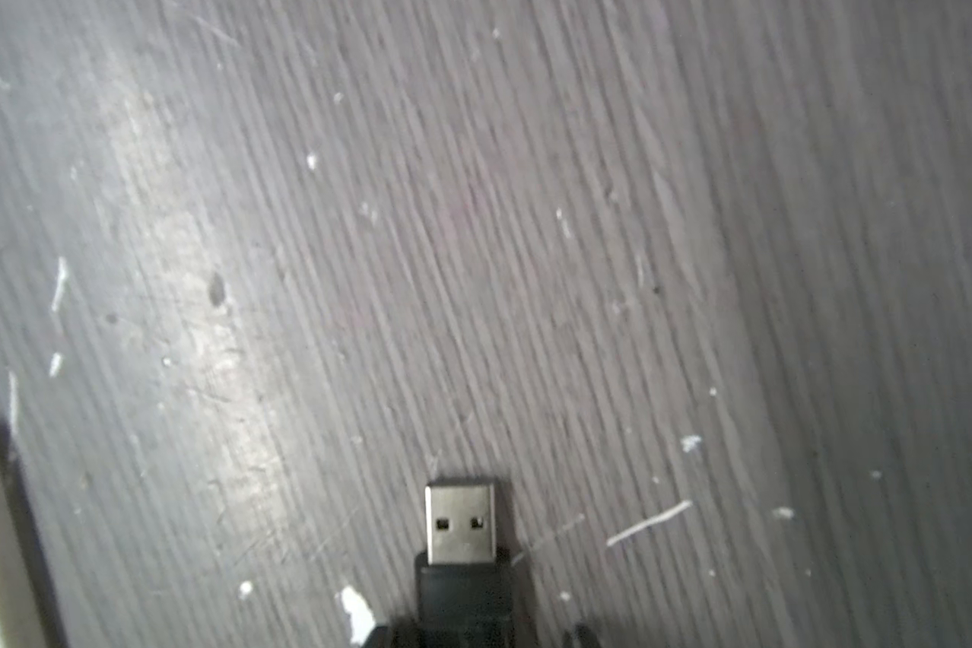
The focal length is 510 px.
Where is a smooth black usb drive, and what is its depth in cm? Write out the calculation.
Position in the image: (465, 571)
Edges: (419, 630), (512, 626)
Size in pixels = √((512 - 419)² + (630 - 626)²) = 93 px
Actual size ≈ 1.5 cm
Distance = focal length · actual size / size in pixels = 510 · 1.5 / 93 = 8.2 cm
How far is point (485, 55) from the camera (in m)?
0.09
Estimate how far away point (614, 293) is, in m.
0.09
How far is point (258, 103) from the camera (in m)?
0.09
